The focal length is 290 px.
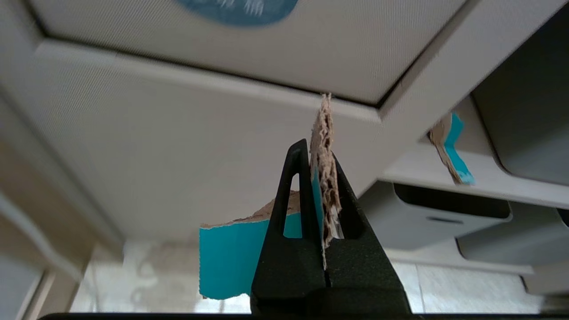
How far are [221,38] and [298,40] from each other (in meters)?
0.058

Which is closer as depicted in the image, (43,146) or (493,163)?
(43,146)

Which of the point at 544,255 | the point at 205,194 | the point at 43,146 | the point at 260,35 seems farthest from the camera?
the point at 544,255

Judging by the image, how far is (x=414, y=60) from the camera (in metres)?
0.231

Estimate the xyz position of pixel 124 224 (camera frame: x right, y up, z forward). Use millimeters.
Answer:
(-291, -114, 534)

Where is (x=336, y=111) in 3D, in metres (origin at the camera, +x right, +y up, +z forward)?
(0.050, 0.048, 0.272)

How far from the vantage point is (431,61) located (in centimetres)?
21.9

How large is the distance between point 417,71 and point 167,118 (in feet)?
0.732

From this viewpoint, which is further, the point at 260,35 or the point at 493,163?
the point at 493,163

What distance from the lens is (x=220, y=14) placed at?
202 millimetres

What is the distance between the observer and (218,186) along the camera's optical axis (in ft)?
1.306

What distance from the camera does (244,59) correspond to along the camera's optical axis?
24.0 centimetres

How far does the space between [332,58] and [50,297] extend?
2.122 feet

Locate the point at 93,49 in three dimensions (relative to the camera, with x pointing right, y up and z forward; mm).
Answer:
(-152, 90, 233)

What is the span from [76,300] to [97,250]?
0.185 meters

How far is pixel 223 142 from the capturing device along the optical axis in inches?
12.25

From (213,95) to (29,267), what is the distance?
460mm

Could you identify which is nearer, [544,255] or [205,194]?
[205,194]

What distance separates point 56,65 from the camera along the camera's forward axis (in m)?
0.223

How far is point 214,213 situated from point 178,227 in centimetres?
10.9

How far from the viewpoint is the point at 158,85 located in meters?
0.241

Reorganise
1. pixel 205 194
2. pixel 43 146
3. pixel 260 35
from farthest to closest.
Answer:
1. pixel 205 194
2. pixel 43 146
3. pixel 260 35

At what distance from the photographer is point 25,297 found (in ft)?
1.603
